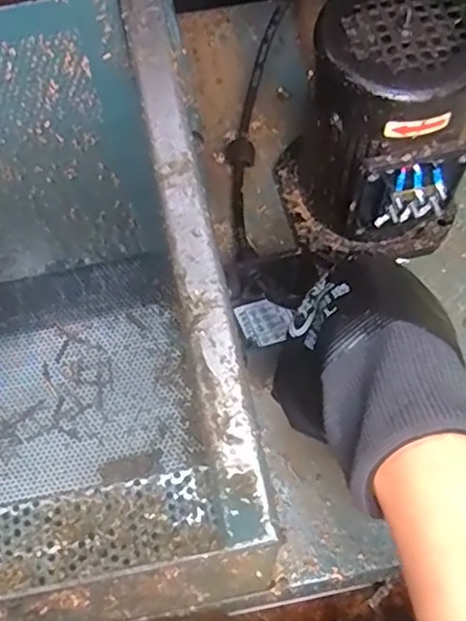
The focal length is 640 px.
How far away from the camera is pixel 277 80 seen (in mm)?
558

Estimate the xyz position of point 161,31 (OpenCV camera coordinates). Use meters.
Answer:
(-0.027, -0.104, 0.250)

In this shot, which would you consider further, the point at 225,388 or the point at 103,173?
the point at 103,173

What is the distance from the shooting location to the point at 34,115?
1.100ft

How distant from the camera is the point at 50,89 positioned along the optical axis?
323mm

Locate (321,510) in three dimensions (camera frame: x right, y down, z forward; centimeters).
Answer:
(5.7, 12.8, 40.3)

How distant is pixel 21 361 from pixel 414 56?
1.089 ft

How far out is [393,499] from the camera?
0.266 meters

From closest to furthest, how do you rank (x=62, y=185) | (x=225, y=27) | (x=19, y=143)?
(x=19, y=143) < (x=62, y=185) < (x=225, y=27)

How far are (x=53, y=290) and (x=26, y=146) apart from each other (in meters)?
0.171

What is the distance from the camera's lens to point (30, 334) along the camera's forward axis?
0.488 meters

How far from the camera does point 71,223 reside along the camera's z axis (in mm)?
414

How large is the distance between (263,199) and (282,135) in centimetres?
6.8

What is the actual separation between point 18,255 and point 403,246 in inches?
10.58

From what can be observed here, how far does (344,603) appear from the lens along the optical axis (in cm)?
59.1

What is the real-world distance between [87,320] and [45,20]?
24.1 cm

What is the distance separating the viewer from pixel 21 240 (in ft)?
1.374

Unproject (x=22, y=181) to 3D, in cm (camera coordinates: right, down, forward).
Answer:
(-11.9, -7.2, 37.5)

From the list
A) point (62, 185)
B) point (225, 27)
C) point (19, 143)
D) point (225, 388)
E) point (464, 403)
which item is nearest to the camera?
point (225, 388)

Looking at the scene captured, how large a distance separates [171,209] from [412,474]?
0.148m

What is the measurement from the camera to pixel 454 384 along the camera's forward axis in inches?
10.77

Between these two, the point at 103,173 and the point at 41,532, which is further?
the point at 103,173
